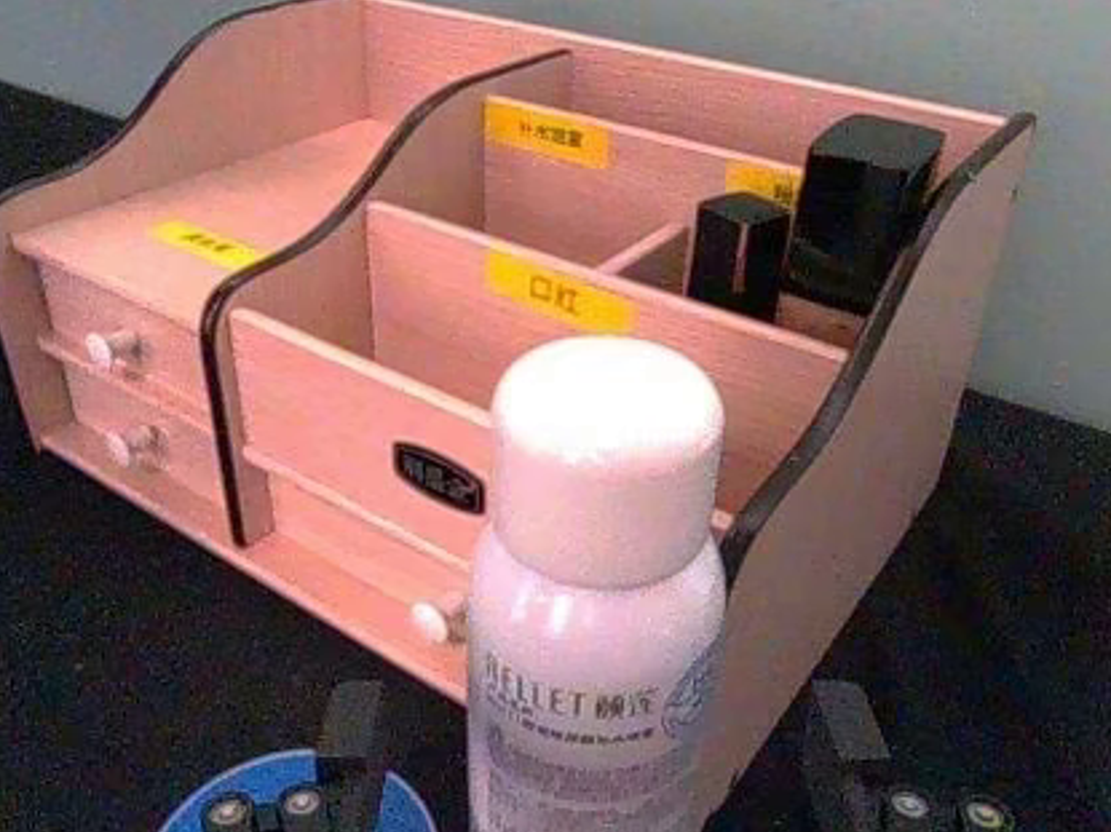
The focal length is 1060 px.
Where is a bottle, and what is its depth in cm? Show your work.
Pixel: (598, 584)
Endpoints: (469, 634), (718, 634)
Apparent size = 718 − 469 = 249 px
Real size ≈ 4.1 cm
Distance = focal length × real size / apparent size = 1060 × 4.1 / 249 = 17.5 cm
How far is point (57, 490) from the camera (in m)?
0.370
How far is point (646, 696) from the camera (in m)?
0.166
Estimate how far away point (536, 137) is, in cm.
35.4
